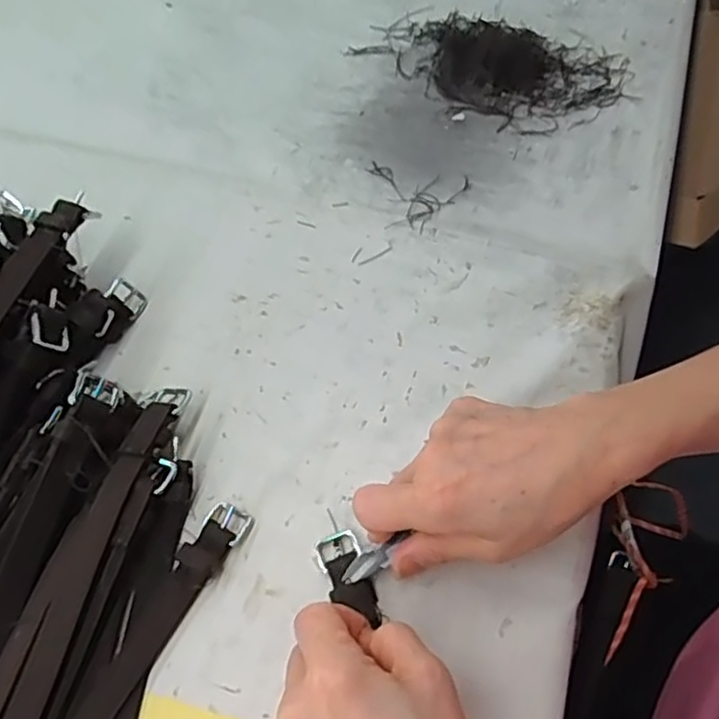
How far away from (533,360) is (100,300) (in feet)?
0.83

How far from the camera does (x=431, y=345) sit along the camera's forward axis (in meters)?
0.39

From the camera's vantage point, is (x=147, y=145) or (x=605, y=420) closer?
(x=605, y=420)

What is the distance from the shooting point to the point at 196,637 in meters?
0.32

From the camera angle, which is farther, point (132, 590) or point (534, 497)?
point (132, 590)

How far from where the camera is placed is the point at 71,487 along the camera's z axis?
1.070 feet

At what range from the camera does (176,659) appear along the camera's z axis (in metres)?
0.32

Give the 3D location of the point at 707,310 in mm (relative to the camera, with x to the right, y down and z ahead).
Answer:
(765, -105, 1416)

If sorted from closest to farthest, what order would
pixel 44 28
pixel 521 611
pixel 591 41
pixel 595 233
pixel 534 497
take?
pixel 534 497 → pixel 521 611 → pixel 595 233 → pixel 591 41 → pixel 44 28

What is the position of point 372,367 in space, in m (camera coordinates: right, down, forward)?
(0.009, 0.006, 0.389)

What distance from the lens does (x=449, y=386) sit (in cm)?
38.0

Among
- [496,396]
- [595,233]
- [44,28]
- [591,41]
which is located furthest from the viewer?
[44,28]

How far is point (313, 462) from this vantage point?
361 mm

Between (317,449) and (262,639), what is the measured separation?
3.97 inches

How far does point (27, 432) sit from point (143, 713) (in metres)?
0.15

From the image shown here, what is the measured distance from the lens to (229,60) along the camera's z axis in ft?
1.81

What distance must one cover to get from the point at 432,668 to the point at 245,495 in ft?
0.47

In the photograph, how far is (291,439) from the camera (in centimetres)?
36.9

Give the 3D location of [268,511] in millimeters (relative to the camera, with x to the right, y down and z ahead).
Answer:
(-47, 81, 349)

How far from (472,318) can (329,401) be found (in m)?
0.10

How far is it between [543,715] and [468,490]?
0.11 meters

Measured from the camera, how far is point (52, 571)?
1.044 ft

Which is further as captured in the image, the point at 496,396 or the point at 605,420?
the point at 496,396
